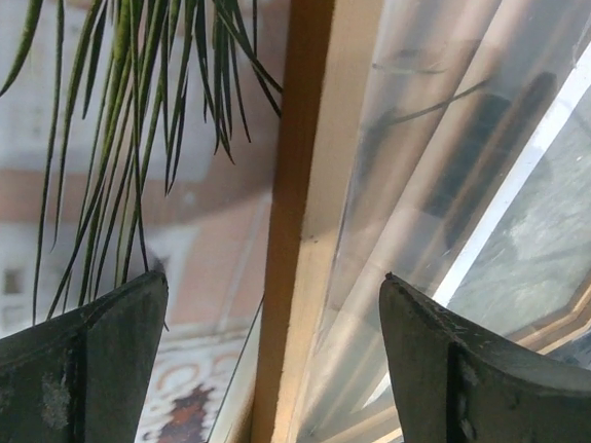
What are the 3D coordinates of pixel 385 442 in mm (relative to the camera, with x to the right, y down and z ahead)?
(66, 162, 321)

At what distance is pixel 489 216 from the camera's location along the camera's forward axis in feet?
0.77

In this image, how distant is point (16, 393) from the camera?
0.07m

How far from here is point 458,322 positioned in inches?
4.05

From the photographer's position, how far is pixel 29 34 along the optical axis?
9.5 centimetres

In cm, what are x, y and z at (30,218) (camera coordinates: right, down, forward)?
(-7.1, -0.1, 11.7)

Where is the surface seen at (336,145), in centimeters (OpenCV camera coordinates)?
(1.3, -2.3, 13.7)

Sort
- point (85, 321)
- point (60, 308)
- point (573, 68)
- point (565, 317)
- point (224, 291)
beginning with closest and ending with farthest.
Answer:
point (85, 321) → point (60, 308) → point (224, 291) → point (573, 68) → point (565, 317)

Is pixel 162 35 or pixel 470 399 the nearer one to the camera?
pixel 470 399

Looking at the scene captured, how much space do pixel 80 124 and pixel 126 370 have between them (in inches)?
2.48

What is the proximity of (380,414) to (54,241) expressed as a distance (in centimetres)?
26.1

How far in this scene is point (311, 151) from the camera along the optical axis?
0.13 m

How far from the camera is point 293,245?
15.2 centimetres

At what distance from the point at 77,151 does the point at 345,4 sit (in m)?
0.08

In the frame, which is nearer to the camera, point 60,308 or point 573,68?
point 60,308

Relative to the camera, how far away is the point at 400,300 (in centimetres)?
12.0

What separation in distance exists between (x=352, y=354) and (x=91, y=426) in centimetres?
17.3

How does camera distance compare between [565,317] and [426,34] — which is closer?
[426,34]

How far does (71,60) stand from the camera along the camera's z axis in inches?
4.00

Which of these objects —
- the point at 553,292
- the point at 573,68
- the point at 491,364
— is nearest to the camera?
the point at 491,364

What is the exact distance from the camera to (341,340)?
0.23 meters

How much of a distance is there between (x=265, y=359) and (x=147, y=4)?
0.15m

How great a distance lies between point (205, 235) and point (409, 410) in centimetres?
8.3
